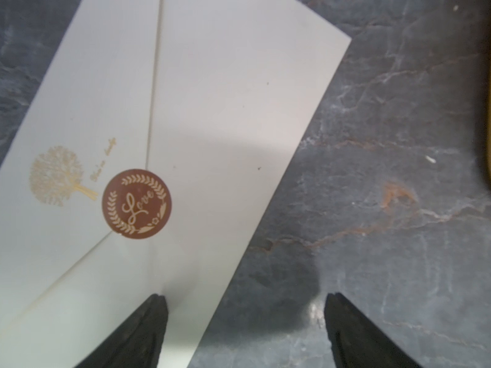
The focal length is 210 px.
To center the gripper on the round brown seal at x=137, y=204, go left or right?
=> Left.
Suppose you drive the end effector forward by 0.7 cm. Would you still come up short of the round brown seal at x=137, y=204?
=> Yes.
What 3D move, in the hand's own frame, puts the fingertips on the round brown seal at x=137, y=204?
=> 4.8 cm to the left, 3.9 cm up and 1.7 cm forward.
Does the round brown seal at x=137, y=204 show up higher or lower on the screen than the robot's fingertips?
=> Higher.
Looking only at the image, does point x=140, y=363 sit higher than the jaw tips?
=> No.
